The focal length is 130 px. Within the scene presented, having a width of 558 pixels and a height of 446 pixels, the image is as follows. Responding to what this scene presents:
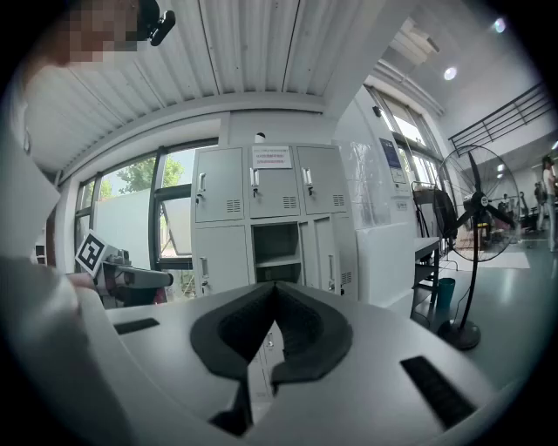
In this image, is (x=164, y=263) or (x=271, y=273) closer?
(x=271, y=273)

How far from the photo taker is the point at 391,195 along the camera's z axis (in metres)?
1.28

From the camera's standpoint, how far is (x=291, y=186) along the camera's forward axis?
69.2 cm

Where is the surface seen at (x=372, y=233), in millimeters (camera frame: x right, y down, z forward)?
(539, 80, 654)

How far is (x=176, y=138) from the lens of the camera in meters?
1.27

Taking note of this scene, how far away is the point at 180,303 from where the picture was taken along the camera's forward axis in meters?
0.06

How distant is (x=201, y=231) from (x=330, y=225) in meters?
0.60

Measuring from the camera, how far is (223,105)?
1.10 metres

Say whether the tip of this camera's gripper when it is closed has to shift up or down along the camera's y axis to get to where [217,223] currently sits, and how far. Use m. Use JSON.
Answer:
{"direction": "up", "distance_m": 0.035}

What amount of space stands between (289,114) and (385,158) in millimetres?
1359

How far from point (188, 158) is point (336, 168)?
67.97 inches

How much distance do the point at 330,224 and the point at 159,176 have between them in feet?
6.40

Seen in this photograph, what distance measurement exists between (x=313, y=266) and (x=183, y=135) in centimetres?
197.3

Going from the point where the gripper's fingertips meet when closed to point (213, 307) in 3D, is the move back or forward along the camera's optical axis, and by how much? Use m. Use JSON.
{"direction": "back", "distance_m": 0.043}

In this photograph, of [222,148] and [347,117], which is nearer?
[222,148]

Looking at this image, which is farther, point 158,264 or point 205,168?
point 158,264

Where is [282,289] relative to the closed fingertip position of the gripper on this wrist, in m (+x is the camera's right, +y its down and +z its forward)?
(0.011, 0.002, -0.010)

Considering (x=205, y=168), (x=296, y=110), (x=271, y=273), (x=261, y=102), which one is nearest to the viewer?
(x=205, y=168)

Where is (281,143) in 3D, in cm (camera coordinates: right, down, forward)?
(1.8, -45.5, 71.6)

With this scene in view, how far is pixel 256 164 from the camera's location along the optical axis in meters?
0.68

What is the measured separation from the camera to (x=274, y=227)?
3.379 ft

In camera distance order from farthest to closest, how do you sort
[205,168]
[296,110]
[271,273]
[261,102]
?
[296,110] → [261,102] → [271,273] → [205,168]

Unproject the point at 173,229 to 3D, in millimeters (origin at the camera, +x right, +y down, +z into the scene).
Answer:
(-1265, 117, 1339)

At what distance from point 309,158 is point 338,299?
0.79 metres

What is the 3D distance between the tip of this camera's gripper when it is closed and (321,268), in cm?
47.9

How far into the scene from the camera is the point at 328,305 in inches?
2.79

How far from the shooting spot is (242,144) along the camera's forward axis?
697mm
